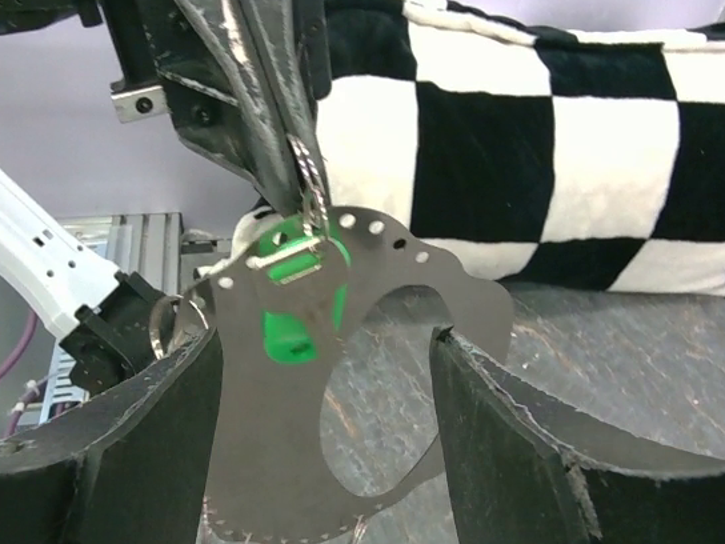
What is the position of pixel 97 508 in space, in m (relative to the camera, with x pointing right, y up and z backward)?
(-0.033, -0.029, -0.069)

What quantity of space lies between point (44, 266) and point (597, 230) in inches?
21.96

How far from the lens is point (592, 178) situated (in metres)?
0.62

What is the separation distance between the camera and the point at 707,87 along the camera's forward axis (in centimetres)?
64.4

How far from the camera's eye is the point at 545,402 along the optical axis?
3.78 inches

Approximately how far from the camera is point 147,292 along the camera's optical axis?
47.6 cm

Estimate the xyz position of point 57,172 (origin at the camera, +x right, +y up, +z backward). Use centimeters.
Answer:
(-38.7, 12.6, -71.1)

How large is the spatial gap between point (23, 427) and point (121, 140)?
358mm

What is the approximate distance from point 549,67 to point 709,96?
19.0 cm

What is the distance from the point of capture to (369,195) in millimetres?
587

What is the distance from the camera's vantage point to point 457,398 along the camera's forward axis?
0.12 metres

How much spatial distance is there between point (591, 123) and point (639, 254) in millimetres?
187

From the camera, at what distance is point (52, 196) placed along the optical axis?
73.1 centimetres

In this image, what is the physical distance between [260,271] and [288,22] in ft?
0.22

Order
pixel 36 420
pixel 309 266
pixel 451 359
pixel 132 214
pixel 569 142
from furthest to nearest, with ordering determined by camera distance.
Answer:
pixel 132 214, pixel 569 142, pixel 36 420, pixel 309 266, pixel 451 359

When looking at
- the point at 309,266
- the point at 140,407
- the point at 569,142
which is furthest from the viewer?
the point at 569,142

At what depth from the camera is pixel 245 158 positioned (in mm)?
175

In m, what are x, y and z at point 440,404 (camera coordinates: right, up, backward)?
(0.018, -0.031, -0.138)

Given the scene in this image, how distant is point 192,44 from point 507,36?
1.634ft

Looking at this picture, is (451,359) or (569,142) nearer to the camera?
(451,359)

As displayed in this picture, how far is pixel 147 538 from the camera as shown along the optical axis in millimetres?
88

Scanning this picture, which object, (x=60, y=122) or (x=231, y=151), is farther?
(x=60, y=122)

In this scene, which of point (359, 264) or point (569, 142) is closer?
point (359, 264)
